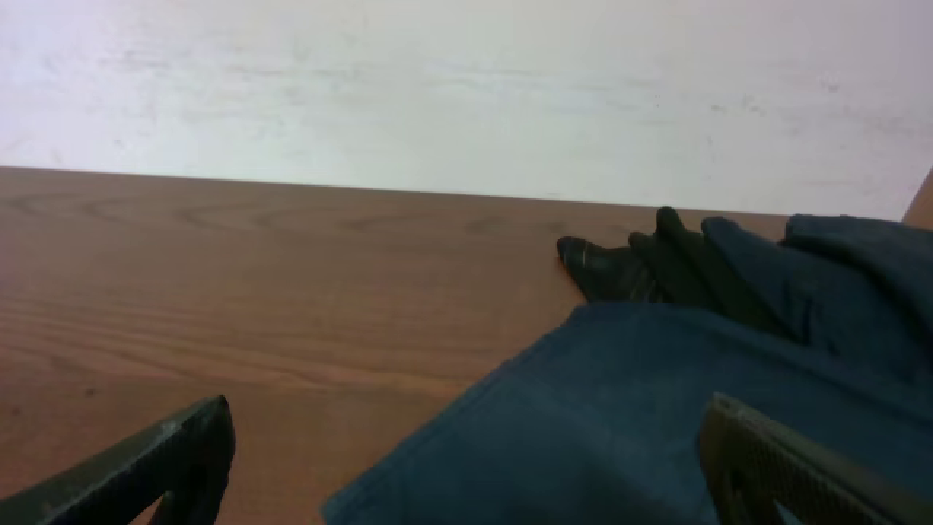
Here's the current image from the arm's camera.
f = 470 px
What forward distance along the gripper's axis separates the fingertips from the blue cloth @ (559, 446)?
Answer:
14.1 centimeters
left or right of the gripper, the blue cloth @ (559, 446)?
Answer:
right
